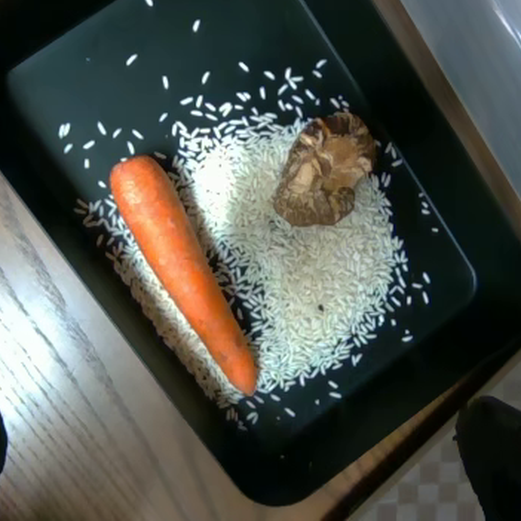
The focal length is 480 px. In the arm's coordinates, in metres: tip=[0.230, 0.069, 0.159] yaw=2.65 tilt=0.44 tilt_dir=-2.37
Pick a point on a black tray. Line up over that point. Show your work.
Black tray: pixel (33, 73)
Spot straight below the gripper: (190, 309)
Gap right in the image ≈ -0.081 m
Gap up in the image ≈ 0.119 m
Image right, in the arm's axes = (cos(yaw), sin(yaw)) = (cos(2.65), sin(2.65)) = (-0.882, 0.472)
Image up, in the arm's axes = (-sin(yaw), cos(yaw)) = (-0.472, -0.882)
Move = gap right × image right + gap up × image up = -0.081 × (-0.882, 0.472) + 0.119 × (-0.472, -0.882) = (0.015, -0.143) m
Goal = tip + move = (0.230, 0.069) + (0.015, -0.143) = (0.245, -0.074) m
Length of the move = √(0.015² + (-0.143)²) = 0.144 m
Lined up to begin with (within 0.02 m)? 0.144 ≥ 0.02, so no
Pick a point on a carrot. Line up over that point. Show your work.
Carrot: pixel (143, 189)
Spot straight below the gripper: (190, 309)
Gap right in the image ≈ -0.023 m
Gap up in the image ≈ 0.058 m
Image right, in the arm's axes = (cos(yaw), sin(yaw)) = (cos(2.65), sin(2.65)) = (-0.882, 0.472)
Image up, in the arm's axes = (-sin(yaw), cos(yaw)) = (-0.472, -0.882)
Move = gap right × image right + gap up × image up = -0.023 × (-0.882, 0.472) + 0.058 × (-0.472, -0.882) = (-0.007, -0.062) m
Goal = tip + move = (0.230, 0.069) + (-0.007, -0.062) = (0.223, 0.007) m
Length of the move = √((-0.007)² + (-0.062)²) = 0.062 m
Lined up to begin with (within 0.02 m)? 0.062 ≥ 0.02, so no
